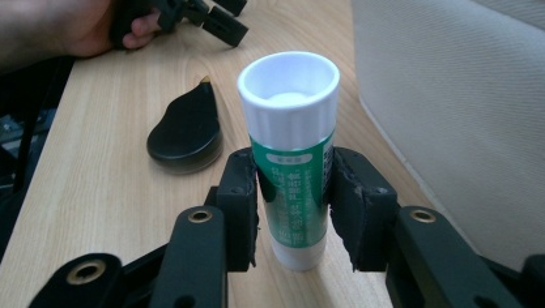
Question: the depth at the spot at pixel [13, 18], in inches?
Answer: 10.1 inches

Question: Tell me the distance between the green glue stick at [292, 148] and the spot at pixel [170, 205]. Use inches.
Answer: 4.6 inches

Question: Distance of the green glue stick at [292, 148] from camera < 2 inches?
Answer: no

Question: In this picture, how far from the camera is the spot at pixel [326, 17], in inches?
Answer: 12.5 inches

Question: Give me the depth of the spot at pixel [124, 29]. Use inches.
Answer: 11.6 inches

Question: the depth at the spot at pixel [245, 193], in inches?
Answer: 2.9 inches

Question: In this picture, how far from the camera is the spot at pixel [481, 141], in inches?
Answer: 3.9 inches

